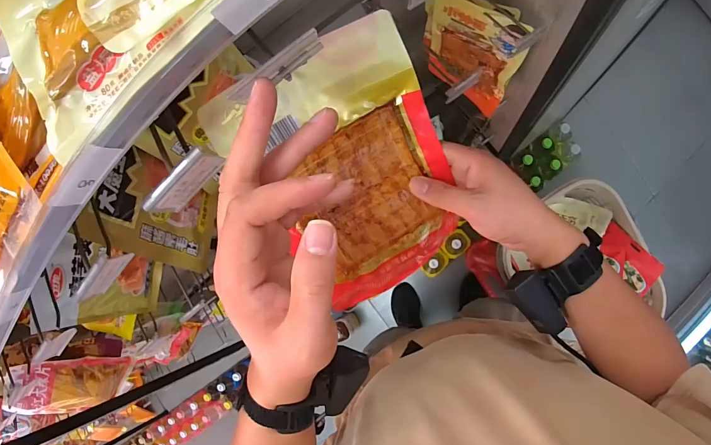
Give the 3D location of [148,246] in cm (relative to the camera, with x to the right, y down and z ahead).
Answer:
(-26.3, 2.9, 44.1)

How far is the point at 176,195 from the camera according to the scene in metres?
0.26

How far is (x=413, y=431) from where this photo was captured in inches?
10.91

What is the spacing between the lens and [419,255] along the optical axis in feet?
1.32

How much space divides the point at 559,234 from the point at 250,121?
27.8cm

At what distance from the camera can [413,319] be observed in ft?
4.50

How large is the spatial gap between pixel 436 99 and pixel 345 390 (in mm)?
1012

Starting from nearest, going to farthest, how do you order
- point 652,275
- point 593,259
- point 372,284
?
point 593,259, point 372,284, point 652,275

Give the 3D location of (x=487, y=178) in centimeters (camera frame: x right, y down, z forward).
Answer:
(11.9, -4.1, 33.5)

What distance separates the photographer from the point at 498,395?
0.898 feet

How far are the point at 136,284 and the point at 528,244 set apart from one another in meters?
0.53

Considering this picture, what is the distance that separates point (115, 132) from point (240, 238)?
10.2 cm

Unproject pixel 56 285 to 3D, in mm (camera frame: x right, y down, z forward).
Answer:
(-370, 73, 365)

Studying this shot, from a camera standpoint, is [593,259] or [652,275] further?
[652,275]

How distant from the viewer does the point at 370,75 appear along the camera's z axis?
304mm

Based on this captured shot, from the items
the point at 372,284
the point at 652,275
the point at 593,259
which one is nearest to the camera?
the point at 593,259

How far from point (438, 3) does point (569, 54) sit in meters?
0.23

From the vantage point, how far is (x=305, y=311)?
19.6cm

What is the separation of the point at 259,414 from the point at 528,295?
0.825ft

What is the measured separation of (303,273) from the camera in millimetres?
199

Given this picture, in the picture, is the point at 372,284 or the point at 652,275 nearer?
the point at 372,284

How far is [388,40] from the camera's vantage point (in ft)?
0.95
